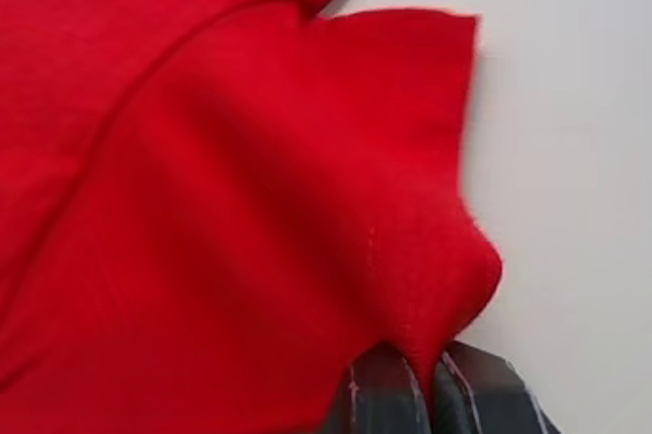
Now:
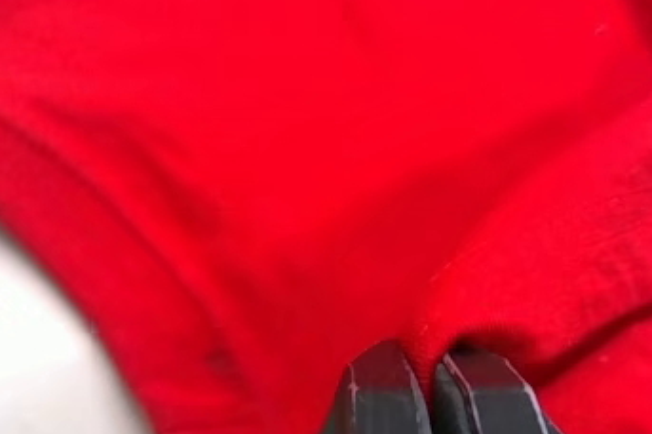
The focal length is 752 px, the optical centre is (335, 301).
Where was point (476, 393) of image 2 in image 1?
on the gripper
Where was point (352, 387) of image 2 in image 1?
on the gripper
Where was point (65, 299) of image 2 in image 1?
out of view
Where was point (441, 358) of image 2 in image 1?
on the gripper
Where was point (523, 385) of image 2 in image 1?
on the gripper
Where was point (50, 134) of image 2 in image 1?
out of view
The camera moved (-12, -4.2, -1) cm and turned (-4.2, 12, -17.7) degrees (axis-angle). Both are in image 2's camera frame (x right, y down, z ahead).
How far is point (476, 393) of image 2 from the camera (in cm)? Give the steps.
Match in image 1: it moves with the camera, so can't triangulate
Estimated depth: about 7.4 cm
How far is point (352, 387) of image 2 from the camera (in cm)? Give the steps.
Match in image 1: it moves with the camera, so can't triangulate
Estimated depth: about 7.7 cm
